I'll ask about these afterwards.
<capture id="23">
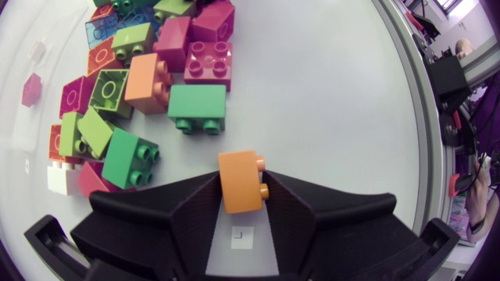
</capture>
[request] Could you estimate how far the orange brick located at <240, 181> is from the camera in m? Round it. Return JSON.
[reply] {"estimate_m": 0.09}
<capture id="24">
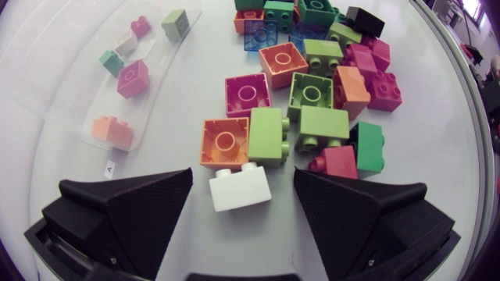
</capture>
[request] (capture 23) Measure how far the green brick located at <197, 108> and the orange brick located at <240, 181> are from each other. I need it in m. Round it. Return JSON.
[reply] {"estimate_m": 0.04}
